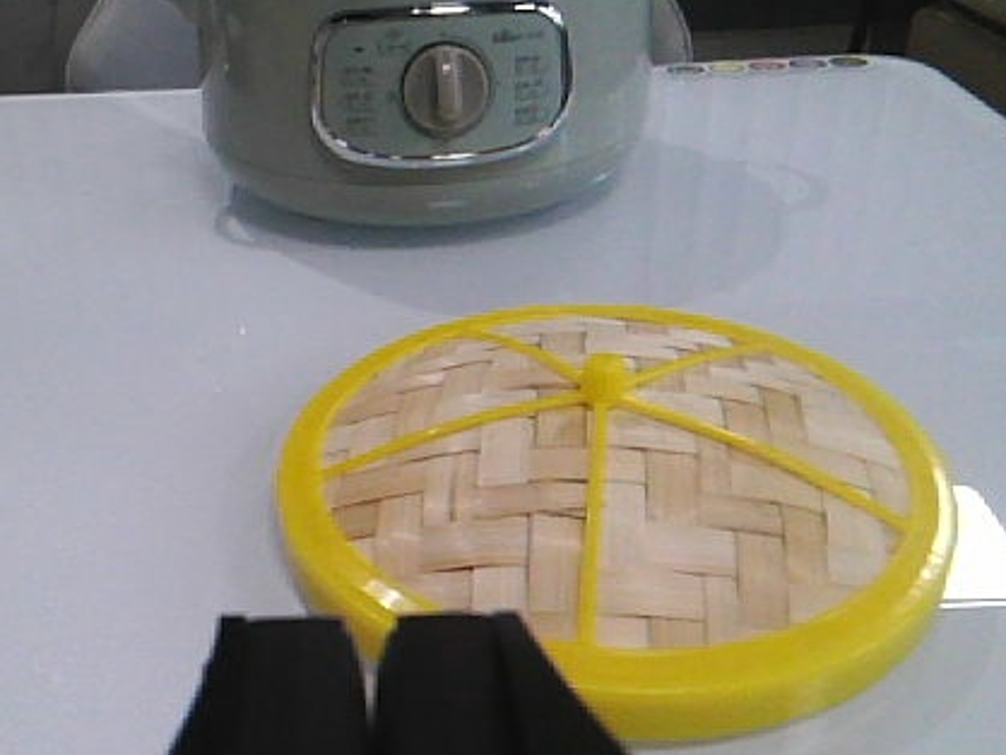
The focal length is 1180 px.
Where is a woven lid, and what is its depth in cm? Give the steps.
Pixel: (706, 508)
Edges: (309, 408), (933, 612)
Apparent size = √((933 - 309)² + (612 - 408)²) = 656 px
Real size ≈ 21.0 cm
Depth = focal length · real size / apparent size = 1180 · 21.0 / 656 = 37.8 cm
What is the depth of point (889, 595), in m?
0.331
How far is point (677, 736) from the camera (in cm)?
31.3
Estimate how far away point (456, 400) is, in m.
0.407
